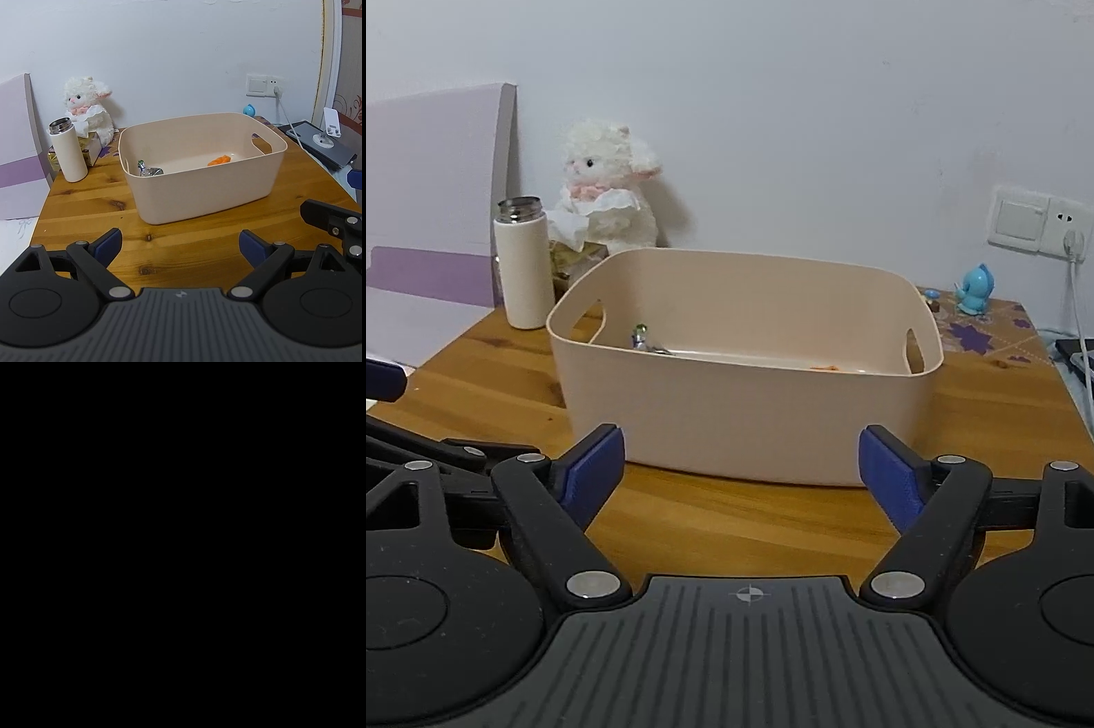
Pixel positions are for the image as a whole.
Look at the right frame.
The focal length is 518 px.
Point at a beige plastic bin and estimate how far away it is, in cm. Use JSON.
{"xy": [753, 418], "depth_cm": 35.2}
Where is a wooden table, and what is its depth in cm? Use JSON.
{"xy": [753, 528], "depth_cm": 35.5}
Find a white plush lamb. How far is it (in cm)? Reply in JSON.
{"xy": [611, 190], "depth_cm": 69.9}
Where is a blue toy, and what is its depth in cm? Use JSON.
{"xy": [977, 290], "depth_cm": 67.9}
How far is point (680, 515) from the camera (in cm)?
36.1
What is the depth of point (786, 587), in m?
0.057
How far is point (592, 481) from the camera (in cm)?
11.1
